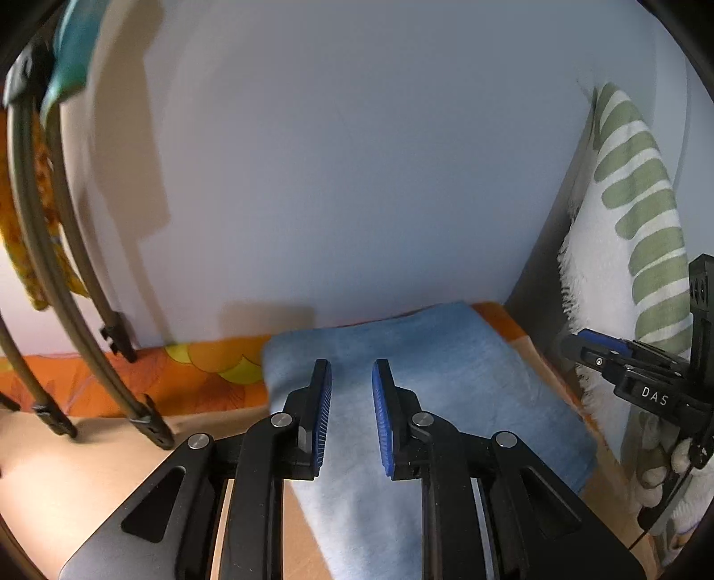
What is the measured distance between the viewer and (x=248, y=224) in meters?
0.182

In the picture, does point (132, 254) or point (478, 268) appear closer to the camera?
point (132, 254)

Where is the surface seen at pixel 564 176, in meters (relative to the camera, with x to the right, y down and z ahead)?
(0.281, -0.161, 0.260)

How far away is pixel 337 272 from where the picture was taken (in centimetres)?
23.9

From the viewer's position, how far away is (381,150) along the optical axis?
0.179 metres

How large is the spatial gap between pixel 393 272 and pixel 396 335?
2.45 inches

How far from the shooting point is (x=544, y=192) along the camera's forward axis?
26.5 cm

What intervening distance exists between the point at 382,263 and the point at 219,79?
202 mm

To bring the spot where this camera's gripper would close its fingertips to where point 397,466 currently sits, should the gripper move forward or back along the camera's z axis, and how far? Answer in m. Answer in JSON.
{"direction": "back", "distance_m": 0.064}

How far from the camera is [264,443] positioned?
0.066 metres

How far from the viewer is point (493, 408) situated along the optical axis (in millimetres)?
183

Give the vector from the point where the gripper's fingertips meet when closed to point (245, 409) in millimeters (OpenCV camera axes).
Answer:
(-83, 52, 61)

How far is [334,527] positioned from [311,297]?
0.611 ft

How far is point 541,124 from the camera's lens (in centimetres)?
19.9

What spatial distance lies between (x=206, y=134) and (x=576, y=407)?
0.440m

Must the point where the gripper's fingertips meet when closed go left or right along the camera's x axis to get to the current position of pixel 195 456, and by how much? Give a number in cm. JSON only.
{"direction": "left", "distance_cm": 4.3}

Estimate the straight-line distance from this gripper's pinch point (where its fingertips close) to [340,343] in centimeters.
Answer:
9.1

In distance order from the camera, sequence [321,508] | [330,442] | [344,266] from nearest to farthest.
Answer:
[321,508] → [330,442] → [344,266]

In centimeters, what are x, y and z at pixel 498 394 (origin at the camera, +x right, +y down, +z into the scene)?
(11.9, 7.9, 19.4)

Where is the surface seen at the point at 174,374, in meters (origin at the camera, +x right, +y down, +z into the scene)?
(-0.155, 0.066, 0.198)

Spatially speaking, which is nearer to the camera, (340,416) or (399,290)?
(340,416)

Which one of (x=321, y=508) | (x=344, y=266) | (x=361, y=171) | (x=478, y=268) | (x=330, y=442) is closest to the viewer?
(x=321, y=508)

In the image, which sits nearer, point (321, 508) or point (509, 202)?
point (321, 508)

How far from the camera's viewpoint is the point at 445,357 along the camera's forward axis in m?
0.224

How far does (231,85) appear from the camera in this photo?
116mm

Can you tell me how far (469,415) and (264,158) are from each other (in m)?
0.228

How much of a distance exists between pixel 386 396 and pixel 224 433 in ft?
0.481
